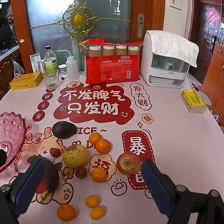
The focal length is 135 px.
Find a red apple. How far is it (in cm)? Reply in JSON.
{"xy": [128, 163], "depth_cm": 32.1}
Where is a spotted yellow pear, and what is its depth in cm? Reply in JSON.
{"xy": [75, 155], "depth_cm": 33.6}
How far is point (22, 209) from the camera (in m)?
0.07
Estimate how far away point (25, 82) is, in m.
0.66
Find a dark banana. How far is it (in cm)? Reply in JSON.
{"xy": [50, 173], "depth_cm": 32.9}
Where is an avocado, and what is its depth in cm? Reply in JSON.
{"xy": [64, 130], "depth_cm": 41.6}
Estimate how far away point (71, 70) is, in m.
0.69
